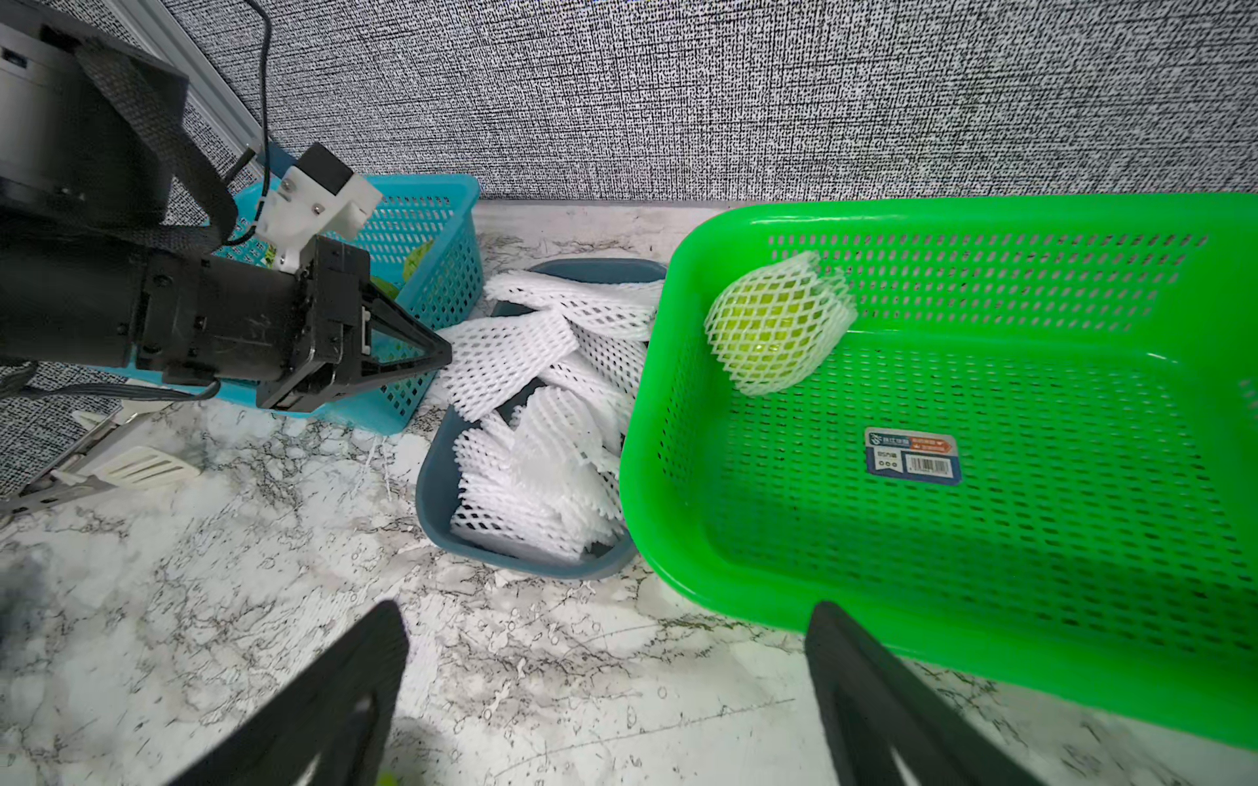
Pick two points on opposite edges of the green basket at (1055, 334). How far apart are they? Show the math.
True size ≈ 26.5 cm
Opposite edges: (939, 199), (939, 664)
Size in the image = 664 - 199 = 465 px
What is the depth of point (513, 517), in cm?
29.0
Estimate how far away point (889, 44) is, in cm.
34.6
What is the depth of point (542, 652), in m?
0.297
